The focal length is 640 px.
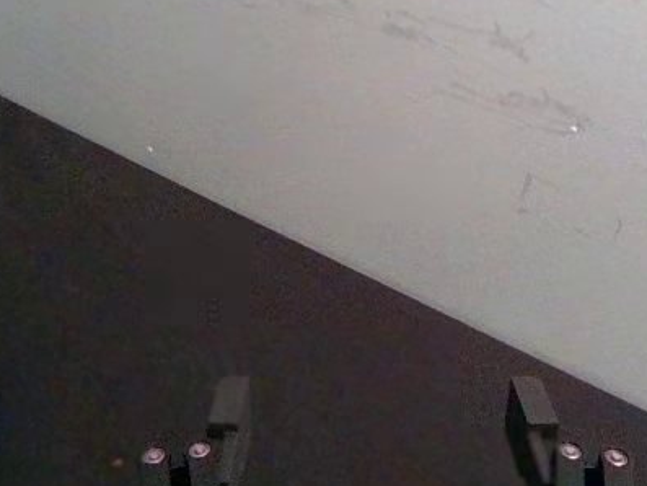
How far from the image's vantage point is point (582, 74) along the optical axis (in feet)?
1.18

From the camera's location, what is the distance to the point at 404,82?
1.297 feet

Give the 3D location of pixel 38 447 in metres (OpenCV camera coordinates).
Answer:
(-0.120, 0.086, 0.281)

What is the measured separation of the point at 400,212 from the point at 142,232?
0.17 meters

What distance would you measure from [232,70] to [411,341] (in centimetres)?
21.4

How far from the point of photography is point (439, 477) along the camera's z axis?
32.9cm

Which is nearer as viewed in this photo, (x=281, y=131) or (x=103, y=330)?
(x=103, y=330)

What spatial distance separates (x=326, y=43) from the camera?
0.40m

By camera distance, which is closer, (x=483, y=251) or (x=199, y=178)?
(x=483, y=251)

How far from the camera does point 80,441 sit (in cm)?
28.9

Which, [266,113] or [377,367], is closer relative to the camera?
[377,367]

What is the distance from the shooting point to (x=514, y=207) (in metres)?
0.41

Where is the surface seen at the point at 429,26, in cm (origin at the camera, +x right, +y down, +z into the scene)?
(6.4, -13.1, 37.6)

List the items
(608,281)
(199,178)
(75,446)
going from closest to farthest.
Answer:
(75,446), (608,281), (199,178)

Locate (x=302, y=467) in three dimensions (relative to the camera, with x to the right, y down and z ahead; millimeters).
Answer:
(-10, 105, 312)

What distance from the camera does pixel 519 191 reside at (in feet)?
1.31

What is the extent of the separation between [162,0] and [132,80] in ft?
0.21

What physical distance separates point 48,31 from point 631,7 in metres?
0.39

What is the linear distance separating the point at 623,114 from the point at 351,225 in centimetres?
18.9

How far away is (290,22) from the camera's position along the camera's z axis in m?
0.40

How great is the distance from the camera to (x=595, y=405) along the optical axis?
15.86 inches

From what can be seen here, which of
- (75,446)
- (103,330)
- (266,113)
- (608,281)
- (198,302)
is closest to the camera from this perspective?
(75,446)

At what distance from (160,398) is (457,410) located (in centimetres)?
16.3
